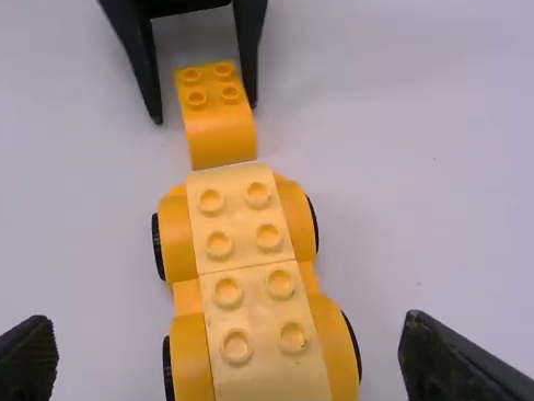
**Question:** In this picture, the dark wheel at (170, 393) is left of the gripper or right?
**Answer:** Left

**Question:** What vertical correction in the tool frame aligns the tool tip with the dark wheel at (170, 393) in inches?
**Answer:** 1.5 inches down

